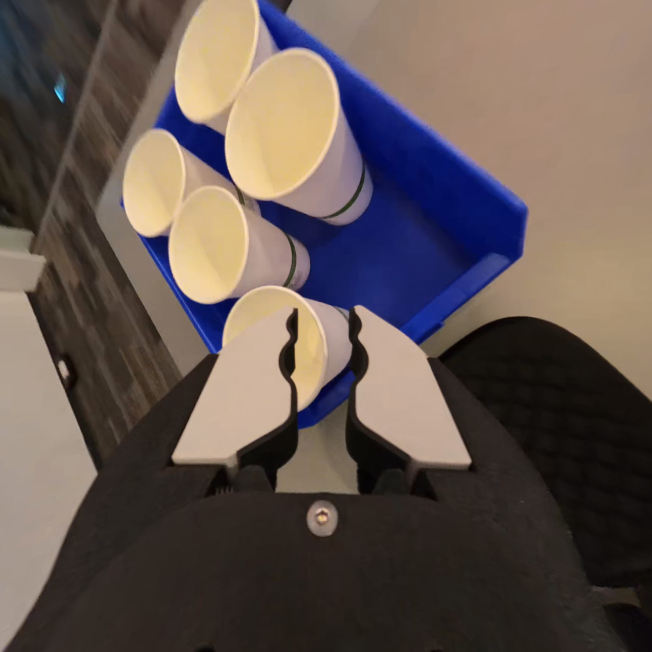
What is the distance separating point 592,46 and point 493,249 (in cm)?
15.7

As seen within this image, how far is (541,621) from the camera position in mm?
39

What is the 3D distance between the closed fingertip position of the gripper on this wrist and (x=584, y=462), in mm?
206

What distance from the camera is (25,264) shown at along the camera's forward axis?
2.36 m

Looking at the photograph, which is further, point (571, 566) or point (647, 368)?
point (647, 368)

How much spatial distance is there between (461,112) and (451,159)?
0.433 ft

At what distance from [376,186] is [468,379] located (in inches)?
7.48

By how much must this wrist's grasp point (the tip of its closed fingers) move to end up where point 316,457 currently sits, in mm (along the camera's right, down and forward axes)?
(-10, 154, 160)

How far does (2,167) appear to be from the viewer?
2.84 metres

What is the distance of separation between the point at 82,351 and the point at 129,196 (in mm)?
2570

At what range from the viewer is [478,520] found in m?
0.05

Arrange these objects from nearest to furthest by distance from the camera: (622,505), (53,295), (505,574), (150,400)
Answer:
(505,574) < (622,505) < (150,400) < (53,295)

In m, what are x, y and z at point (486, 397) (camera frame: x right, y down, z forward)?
(0.123, 0.055, 0.210)

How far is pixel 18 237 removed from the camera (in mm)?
2454

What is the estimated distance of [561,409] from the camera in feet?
0.62

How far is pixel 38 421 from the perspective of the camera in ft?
6.44

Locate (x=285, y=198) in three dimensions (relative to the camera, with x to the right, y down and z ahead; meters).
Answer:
(-0.027, -0.085, 0.182)

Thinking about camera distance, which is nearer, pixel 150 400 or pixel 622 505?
pixel 622 505

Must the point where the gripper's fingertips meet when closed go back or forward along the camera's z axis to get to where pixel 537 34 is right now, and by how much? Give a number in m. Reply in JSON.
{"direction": "forward", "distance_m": 0.057}

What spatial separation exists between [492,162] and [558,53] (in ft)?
0.25

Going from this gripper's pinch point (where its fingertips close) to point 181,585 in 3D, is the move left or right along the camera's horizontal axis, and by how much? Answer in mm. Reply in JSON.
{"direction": "left", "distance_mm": 21}

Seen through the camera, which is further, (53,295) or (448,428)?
(53,295)

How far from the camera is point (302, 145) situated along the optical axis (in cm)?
17.6

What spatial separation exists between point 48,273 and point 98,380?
3.934ft

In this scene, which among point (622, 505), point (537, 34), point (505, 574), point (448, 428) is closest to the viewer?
point (505, 574)

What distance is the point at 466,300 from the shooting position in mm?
185

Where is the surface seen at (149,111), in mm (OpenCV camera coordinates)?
(-270, -327, 418)
